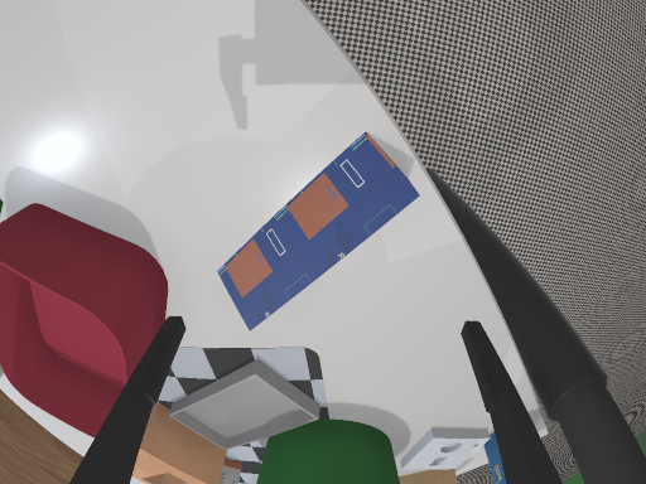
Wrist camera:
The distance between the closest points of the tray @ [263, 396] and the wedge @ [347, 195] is 6.0 cm.
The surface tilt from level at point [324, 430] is 85°.
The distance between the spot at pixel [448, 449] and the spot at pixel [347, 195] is 34.7 cm.
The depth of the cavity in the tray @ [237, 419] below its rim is 1.5 cm.
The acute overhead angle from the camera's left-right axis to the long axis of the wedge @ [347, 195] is 44°.
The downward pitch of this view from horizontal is 63°.
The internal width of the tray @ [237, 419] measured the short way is 7.8 cm.
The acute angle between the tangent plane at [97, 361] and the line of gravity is 90°.
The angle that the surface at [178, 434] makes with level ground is 90°.
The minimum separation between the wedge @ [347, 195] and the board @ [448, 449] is 25.1 cm.
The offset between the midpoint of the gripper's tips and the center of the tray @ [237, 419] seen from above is 23.5 cm.
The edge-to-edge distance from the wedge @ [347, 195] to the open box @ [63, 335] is 4.4 cm.
